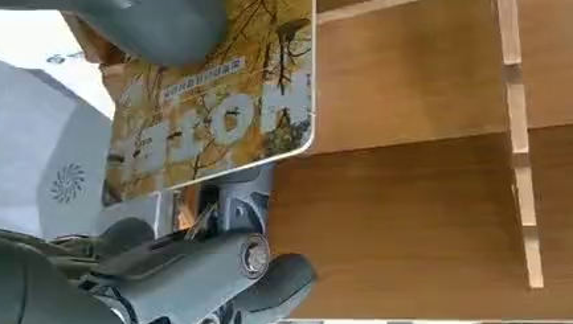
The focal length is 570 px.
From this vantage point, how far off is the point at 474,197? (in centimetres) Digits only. 21.7
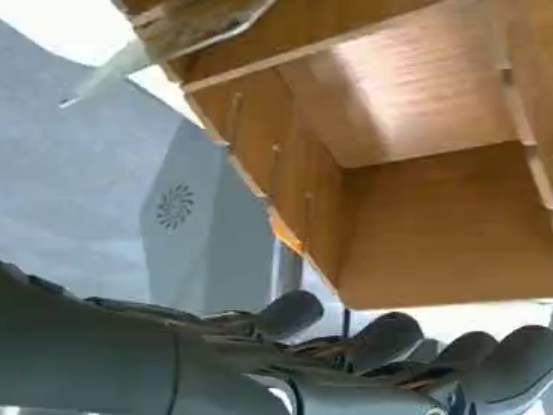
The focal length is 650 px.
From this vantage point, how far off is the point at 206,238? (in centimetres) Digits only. 122.0
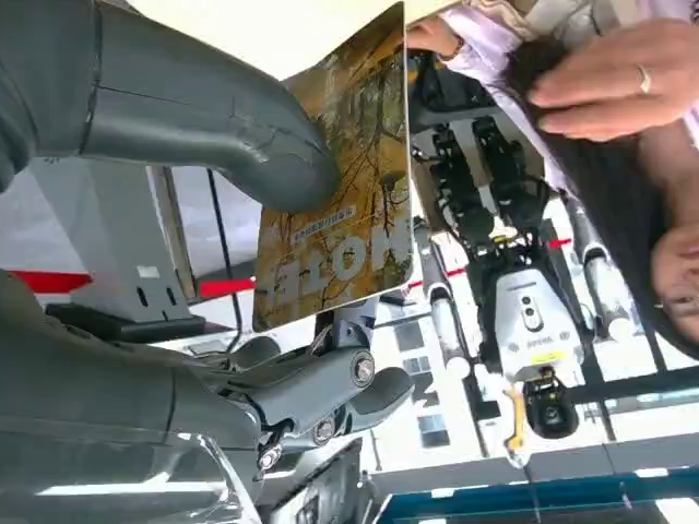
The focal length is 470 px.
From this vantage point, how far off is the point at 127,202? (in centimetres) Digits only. 109.9
